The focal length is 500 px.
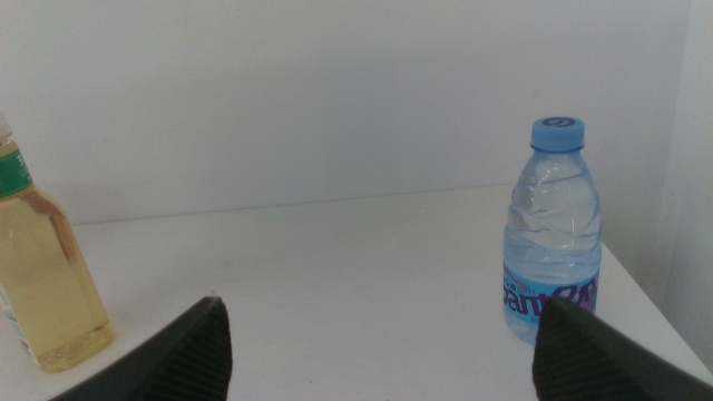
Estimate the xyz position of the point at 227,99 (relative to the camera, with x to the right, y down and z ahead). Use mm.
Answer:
(-144, -123, 598)

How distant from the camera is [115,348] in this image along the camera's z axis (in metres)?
0.434

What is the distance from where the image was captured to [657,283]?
0.675m

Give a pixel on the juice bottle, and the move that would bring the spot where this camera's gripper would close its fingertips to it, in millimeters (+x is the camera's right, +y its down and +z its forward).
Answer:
(46, 277), offset (-238, 25, 266)

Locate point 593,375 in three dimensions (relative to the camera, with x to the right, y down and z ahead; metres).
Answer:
(0.044, 0.031, 0.092)

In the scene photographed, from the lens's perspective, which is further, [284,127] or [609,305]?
[284,127]

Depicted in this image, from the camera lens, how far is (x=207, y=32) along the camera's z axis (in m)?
0.565

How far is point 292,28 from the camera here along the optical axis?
1.844 ft

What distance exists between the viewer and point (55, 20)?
1.841ft

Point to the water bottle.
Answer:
(554,227)

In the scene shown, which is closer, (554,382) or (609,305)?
(554,382)

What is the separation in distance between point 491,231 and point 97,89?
481 mm

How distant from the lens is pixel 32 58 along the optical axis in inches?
22.82

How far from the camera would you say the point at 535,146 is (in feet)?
1.088

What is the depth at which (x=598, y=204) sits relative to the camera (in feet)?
1.122

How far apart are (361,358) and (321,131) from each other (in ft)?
1.022

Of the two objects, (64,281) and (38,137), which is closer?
(64,281)

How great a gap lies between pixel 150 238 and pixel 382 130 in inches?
12.27

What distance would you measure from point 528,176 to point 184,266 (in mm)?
370
